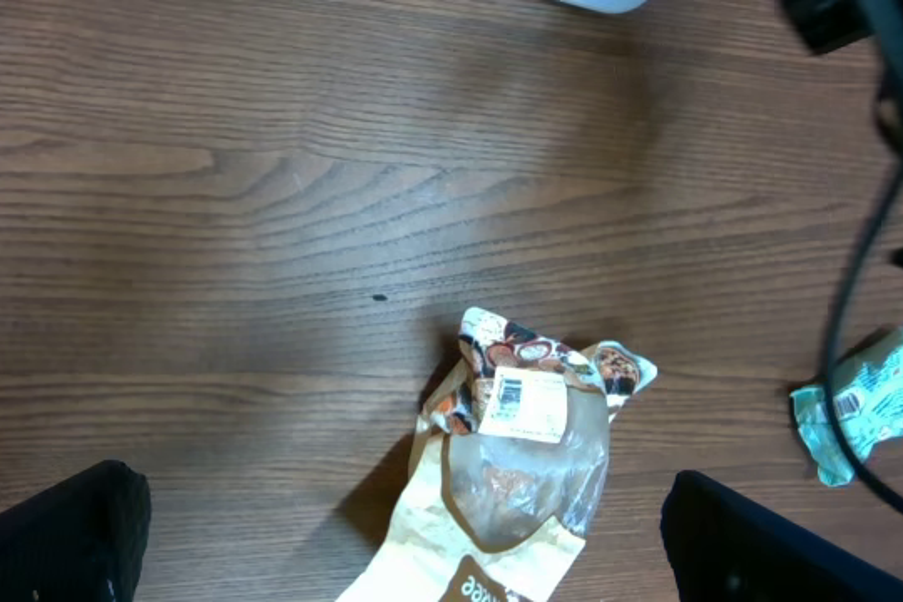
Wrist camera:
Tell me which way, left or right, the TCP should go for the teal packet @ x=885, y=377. The teal packet @ x=885, y=377? right.
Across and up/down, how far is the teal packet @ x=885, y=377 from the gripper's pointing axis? You'd move 340 millimeters right and 141 millimeters down.
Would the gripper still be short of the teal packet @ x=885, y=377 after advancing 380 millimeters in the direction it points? No
